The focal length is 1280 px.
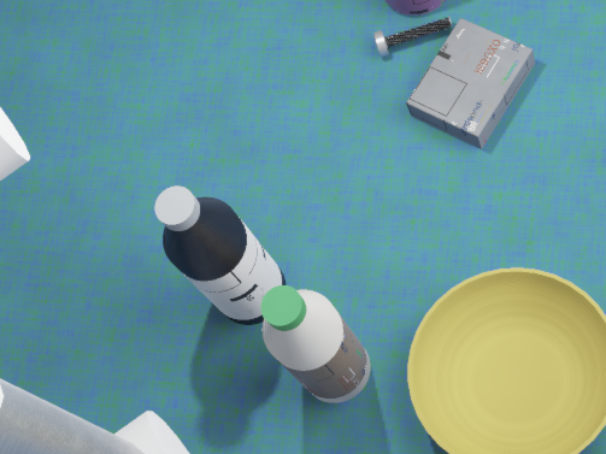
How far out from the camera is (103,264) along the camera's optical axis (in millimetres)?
1142

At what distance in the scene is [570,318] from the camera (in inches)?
39.39

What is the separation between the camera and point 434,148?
110.3 centimetres

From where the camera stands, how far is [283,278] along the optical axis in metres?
1.09

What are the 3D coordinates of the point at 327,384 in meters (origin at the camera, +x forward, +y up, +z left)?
(0.989, -0.122, -0.019)

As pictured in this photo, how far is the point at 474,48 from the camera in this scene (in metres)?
1.10

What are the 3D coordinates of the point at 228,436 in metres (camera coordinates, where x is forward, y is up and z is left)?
(1.054, -0.173, 0.062)

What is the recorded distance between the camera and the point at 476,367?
3.343 ft

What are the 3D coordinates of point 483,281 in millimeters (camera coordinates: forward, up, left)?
(1010, -43, -143)

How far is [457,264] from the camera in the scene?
41.70 inches

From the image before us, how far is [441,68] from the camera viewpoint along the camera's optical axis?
1.10 meters

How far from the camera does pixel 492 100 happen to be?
42.37 inches
